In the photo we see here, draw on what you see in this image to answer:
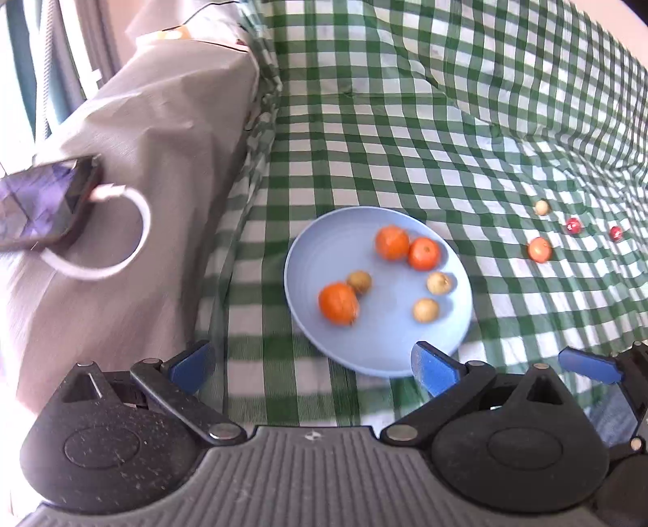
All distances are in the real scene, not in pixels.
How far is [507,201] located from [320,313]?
0.373 m

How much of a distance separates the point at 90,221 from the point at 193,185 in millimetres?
120

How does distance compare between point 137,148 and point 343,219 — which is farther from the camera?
point 343,219

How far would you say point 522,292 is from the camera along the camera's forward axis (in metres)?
0.317

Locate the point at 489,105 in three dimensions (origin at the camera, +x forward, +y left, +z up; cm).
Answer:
(49.9, -37.8, 35.6)

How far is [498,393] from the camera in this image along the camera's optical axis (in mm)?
75

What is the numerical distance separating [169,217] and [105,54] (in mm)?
801

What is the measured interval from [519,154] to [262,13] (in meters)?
0.551

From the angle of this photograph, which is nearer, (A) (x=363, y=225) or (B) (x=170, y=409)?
(B) (x=170, y=409)

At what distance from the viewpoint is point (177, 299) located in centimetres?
19.1

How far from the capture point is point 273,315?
28.1 centimetres

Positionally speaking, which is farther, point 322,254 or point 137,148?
point 322,254

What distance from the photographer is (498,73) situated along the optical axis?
17.68 inches

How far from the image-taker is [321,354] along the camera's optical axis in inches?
10.45

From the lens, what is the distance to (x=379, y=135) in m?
0.472

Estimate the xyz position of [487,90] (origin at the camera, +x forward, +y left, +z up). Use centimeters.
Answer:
(48.2, -37.0, 38.6)

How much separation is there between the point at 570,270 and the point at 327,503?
50.3cm

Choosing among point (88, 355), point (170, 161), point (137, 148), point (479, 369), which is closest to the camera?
point (479, 369)

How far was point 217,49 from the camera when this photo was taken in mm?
322

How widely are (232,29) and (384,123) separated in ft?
1.055

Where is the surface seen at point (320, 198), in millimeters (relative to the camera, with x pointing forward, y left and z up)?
(378, -6, 92)

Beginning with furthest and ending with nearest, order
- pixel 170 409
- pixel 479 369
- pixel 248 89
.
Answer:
pixel 248 89, pixel 479 369, pixel 170 409

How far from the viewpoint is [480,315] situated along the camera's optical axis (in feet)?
0.978
